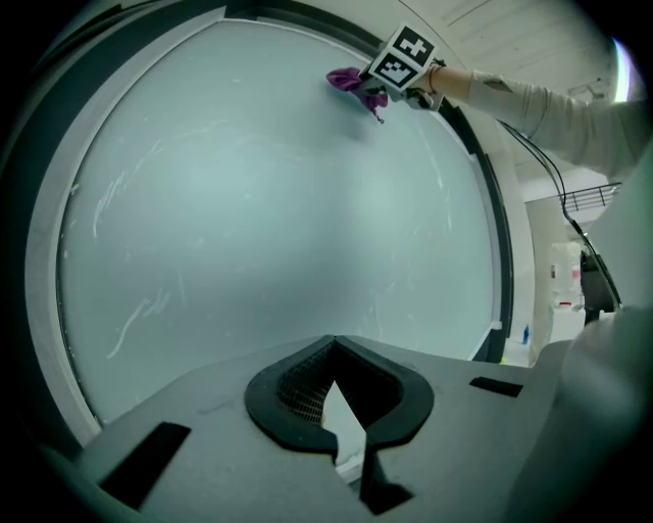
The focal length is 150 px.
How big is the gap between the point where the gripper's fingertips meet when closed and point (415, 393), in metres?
0.071

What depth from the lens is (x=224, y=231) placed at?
5.63 inches

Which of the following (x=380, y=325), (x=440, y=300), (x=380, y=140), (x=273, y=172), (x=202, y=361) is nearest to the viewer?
(x=202, y=361)

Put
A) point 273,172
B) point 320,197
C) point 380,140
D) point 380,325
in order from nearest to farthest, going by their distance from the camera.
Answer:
point 273,172 → point 320,197 → point 380,325 → point 380,140

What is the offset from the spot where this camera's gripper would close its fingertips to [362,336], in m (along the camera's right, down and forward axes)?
(0.041, 0.059, 0.100)

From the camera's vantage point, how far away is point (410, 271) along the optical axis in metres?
0.269

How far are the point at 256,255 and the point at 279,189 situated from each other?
0.084m

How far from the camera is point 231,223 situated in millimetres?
146

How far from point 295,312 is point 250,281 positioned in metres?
0.061

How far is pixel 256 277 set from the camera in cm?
15.5

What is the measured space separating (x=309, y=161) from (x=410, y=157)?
0.288 meters

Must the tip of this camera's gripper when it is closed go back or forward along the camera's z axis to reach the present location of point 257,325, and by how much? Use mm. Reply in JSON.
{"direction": "forward", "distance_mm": 40}

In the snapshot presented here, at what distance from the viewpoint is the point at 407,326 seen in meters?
0.257

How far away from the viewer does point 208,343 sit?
0.125 m

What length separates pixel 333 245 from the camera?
0.654ft

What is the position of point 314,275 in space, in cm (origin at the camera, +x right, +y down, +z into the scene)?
(-1.8, 1.9, 18.5)

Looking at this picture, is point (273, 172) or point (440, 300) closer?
point (273, 172)

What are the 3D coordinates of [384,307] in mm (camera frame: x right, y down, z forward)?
(87, 77, 232)

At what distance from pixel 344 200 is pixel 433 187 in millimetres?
319

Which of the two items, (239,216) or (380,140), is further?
(380,140)

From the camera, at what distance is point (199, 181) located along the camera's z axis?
0.428 feet

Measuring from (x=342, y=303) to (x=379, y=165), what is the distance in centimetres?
25.4

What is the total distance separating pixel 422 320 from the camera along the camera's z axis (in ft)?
0.922

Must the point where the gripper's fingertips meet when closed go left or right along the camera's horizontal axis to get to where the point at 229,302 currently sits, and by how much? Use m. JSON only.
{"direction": "left", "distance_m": 0.112}

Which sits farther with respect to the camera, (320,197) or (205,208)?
(320,197)

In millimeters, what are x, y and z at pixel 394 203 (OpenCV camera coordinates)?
(120, -104, 264)

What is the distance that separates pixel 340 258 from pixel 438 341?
34.8 centimetres
